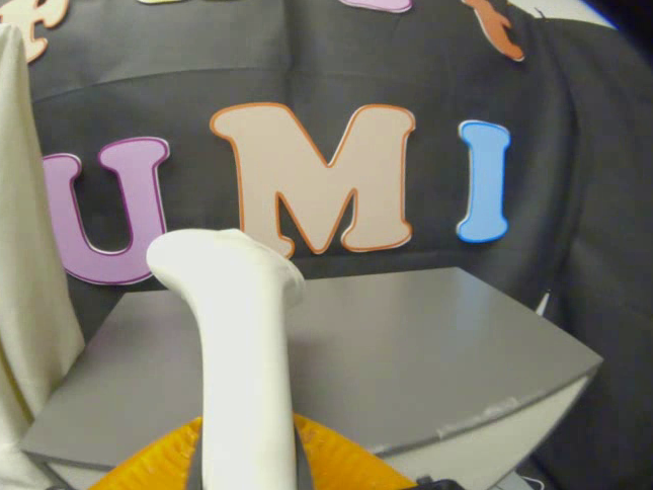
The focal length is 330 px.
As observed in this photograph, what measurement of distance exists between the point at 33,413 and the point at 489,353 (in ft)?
1.383

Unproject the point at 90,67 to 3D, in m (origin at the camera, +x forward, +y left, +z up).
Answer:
(0.389, 0.373, 0.384)

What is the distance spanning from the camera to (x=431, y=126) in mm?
590

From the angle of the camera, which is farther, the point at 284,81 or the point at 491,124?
the point at 491,124

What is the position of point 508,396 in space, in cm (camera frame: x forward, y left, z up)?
(21.2, -15.6, -12.8)

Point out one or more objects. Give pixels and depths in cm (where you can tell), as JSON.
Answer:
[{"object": "white steamer", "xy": [241, 395]}, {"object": "grey table", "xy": [408, 344], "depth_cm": 30.1}, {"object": "black cloth wall", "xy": [610, 213]}]

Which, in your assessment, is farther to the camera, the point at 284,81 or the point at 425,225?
the point at 425,225

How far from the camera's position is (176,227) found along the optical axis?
1.695 feet

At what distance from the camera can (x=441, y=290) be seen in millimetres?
444

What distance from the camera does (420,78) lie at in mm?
562

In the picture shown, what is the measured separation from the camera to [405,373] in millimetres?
253

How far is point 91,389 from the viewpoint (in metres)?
0.200

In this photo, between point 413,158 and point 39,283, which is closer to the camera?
point 39,283

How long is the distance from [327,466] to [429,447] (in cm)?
14.4

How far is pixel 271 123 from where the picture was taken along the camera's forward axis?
511mm

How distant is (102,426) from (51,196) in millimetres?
497

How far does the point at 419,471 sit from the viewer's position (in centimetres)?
19.1

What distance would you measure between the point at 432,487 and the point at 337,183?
0.541m
